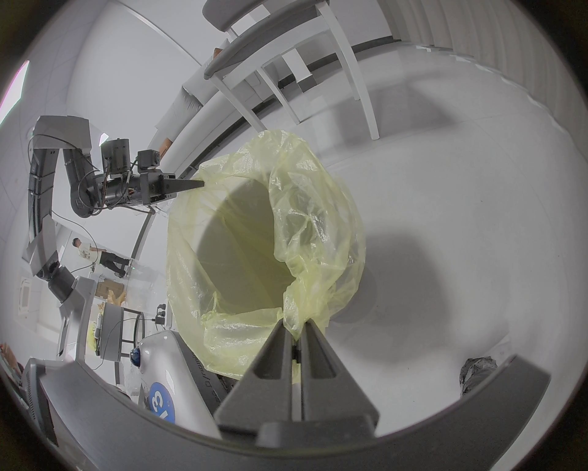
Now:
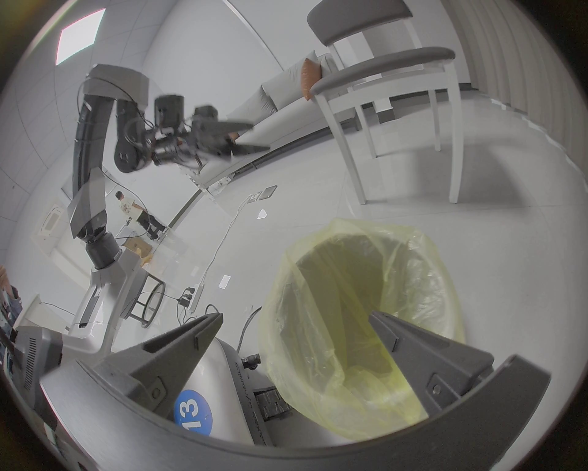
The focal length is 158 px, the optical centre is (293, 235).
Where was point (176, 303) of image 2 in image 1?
[153, 323]
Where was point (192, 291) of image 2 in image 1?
[163, 307]
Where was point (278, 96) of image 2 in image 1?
[201, 92]
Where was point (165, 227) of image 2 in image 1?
[129, 260]
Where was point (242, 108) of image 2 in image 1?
[168, 113]
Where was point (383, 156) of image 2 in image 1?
[306, 120]
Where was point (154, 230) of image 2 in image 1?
[120, 267]
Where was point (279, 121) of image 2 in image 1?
[205, 116]
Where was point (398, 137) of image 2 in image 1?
[320, 99]
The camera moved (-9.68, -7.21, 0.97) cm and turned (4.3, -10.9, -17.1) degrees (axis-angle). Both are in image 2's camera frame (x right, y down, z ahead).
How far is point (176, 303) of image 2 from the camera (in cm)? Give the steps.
Match in image 1: (153, 323)
Lens distortion: too large to triangulate
Depth by eye: about 87.0 cm
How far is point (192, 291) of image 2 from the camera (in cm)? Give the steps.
Match in image 1: (163, 307)
Lens distortion: too large to triangulate
Depth by eye: about 77.5 cm
